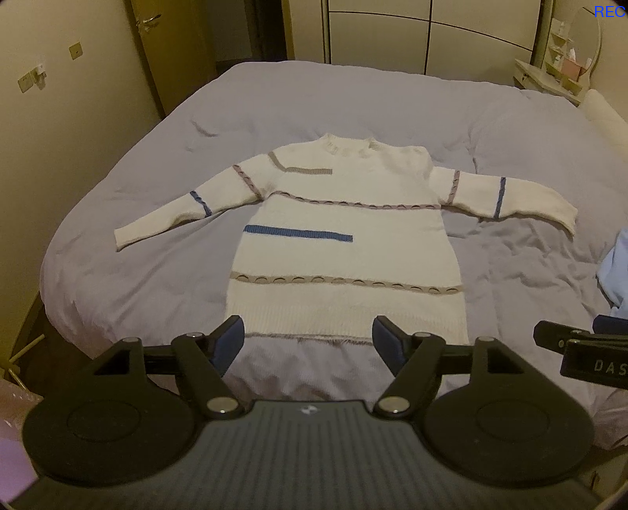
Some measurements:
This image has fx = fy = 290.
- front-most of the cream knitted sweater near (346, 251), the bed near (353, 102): the cream knitted sweater
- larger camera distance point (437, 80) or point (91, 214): point (437, 80)
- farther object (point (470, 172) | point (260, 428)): point (470, 172)
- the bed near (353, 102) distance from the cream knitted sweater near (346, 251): 28 inches
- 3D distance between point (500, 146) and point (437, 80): 26 inches
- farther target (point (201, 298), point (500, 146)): point (500, 146)
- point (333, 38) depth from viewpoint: 76 inches
